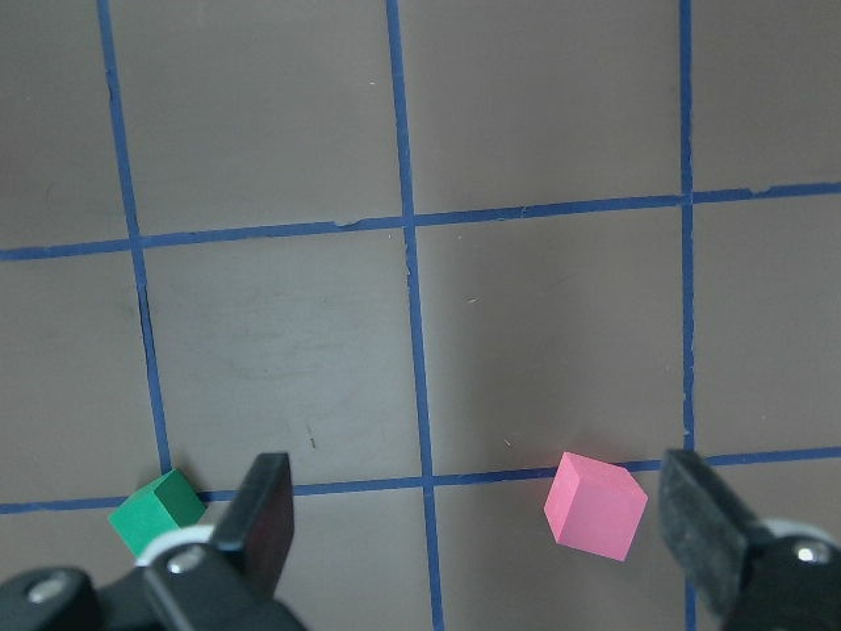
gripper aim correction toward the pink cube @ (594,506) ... right 11 centimetres, then down 18 centimetres
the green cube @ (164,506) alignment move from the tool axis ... left 24 centimetres, then down 19 centimetres
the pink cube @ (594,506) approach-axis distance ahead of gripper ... 31 centimetres
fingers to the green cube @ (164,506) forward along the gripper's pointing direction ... 32 centimetres
